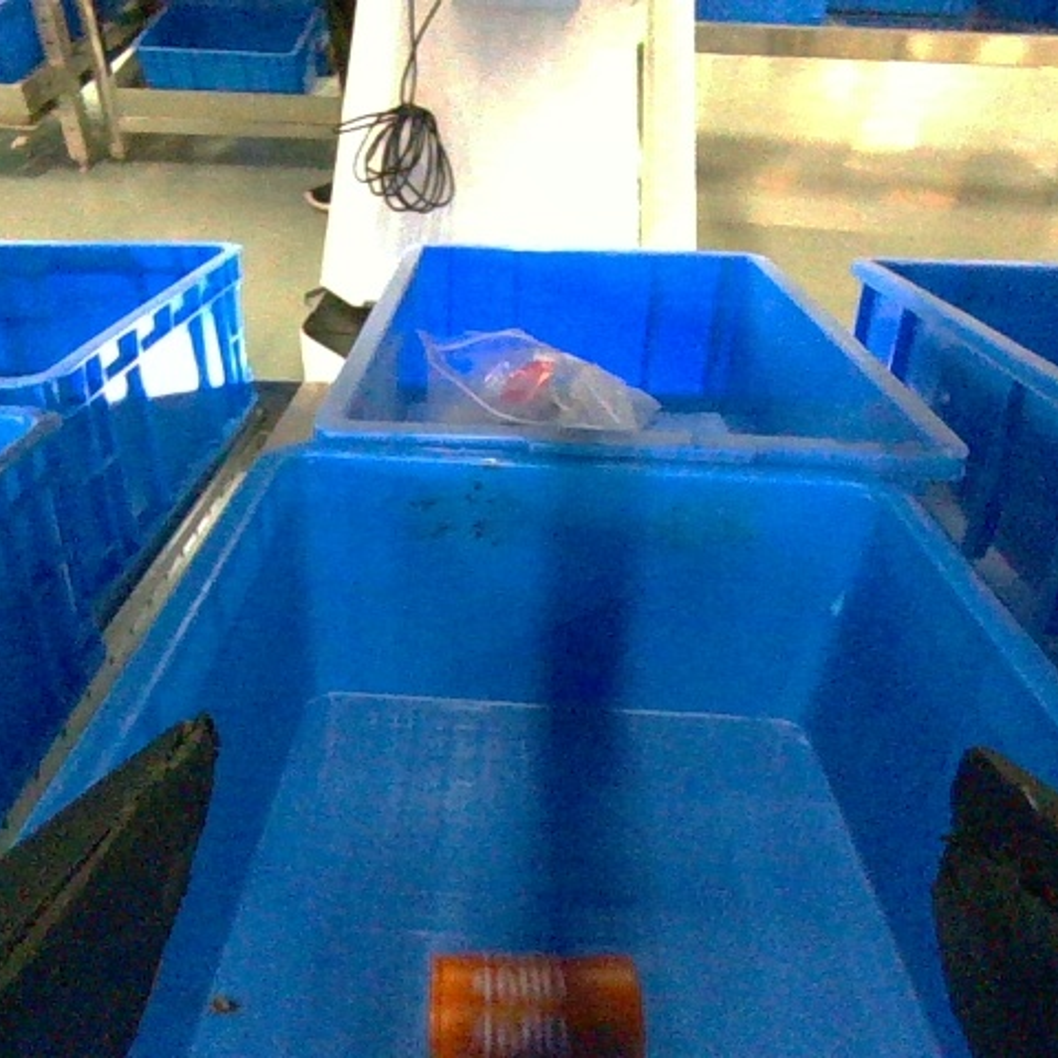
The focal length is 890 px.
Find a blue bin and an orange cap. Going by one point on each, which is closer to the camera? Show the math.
Blue bin: pixel (713, 331), depth ≈ 89.4 cm
Orange cap: pixel (497, 1003), depth ≈ 31.1 cm
Depths: 31.1 < 89.4
Closer: orange cap
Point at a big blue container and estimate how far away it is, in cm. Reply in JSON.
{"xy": [567, 706], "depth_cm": 51.8}
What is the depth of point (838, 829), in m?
0.45
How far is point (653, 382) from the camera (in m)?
0.92
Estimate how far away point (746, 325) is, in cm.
84.4
